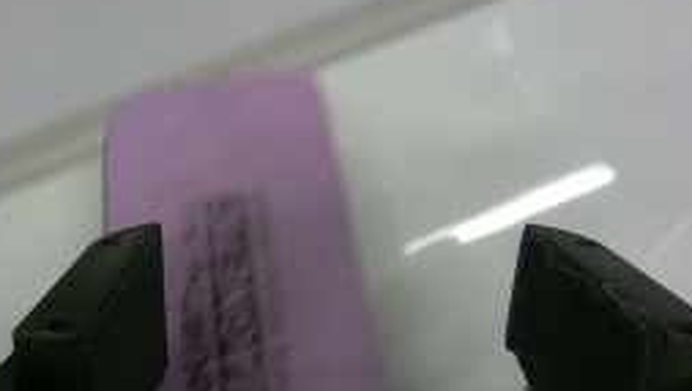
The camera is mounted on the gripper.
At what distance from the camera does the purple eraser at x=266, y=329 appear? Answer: 8.8 cm
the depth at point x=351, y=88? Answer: 17.1 cm
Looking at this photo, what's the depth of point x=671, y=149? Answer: 16.0 cm
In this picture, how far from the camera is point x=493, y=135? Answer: 16.3 cm
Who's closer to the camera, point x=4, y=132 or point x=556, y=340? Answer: point x=556, y=340
